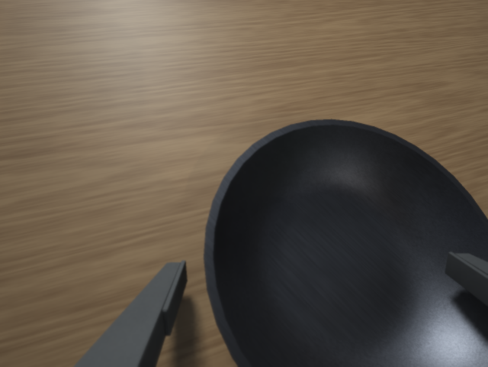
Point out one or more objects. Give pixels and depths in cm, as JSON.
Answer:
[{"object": "bowl", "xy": [343, 253], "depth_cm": 11.7}]

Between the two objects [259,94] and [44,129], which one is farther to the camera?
[259,94]

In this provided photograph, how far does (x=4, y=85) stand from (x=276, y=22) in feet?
0.520

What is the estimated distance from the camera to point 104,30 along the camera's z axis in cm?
15.8

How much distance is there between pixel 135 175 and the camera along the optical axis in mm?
123

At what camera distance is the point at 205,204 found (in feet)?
0.400

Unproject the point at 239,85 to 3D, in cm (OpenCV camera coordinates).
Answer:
(-0.3, -5.5, 15.4)

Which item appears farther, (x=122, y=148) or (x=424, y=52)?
(x=424, y=52)

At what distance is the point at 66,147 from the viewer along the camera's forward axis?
12.4 centimetres

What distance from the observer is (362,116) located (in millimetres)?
157

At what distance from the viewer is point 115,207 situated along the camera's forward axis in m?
0.116

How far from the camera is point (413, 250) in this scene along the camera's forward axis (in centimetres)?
12.0

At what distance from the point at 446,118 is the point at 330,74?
0.075m

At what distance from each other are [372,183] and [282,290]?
64 millimetres

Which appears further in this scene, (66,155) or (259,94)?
(259,94)

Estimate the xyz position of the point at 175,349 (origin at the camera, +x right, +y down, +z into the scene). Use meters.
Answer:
(-0.024, 0.059, 0.098)

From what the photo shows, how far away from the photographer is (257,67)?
162mm

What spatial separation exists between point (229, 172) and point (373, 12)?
188 millimetres
